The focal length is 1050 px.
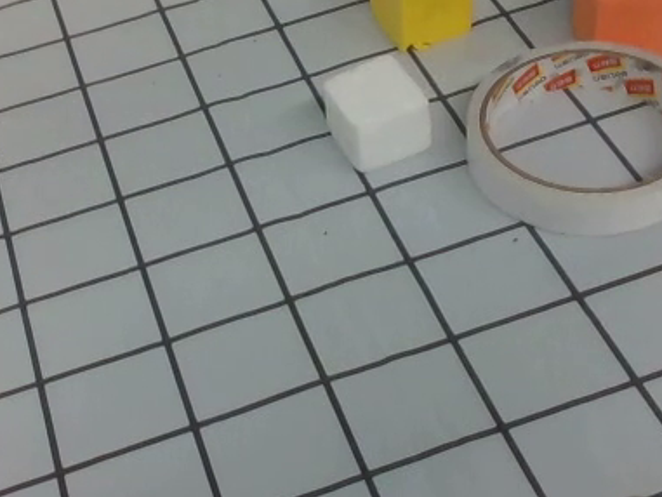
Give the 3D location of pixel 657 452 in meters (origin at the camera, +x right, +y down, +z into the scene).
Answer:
(0.103, 0.065, 0.338)

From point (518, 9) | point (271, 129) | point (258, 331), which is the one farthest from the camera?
point (518, 9)

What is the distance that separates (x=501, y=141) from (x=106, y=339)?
7.01 inches

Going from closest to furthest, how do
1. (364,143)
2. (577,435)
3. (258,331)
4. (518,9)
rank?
(577,435) < (258,331) < (364,143) < (518,9)

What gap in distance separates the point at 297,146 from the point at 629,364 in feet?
0.542

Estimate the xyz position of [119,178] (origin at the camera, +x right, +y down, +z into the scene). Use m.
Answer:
(-0.089, -0.030, 0.444)

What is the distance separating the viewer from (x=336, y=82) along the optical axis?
1.415ft

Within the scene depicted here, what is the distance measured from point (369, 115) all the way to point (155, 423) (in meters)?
0.146

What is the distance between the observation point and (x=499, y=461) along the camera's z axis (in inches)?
13.36

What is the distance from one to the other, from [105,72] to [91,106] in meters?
0.024

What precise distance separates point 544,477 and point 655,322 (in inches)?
2.93

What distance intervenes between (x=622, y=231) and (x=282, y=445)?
15.2 centimetres

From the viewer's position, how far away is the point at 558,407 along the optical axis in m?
0.352

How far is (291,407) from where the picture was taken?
0.359 m

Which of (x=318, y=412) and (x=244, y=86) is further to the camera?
(x=244, y=86)

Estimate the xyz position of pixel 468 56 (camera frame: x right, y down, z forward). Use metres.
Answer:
(0.060, -0.085, 0.477)

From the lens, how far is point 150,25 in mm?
514

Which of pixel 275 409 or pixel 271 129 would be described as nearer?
pixel 275 409

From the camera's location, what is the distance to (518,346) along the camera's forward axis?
36.9 cm

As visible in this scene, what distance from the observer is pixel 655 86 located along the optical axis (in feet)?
1.434

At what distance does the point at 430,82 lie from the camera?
0.468m

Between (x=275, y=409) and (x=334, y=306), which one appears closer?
(x=275, y=409)

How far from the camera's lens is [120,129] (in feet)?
1.522
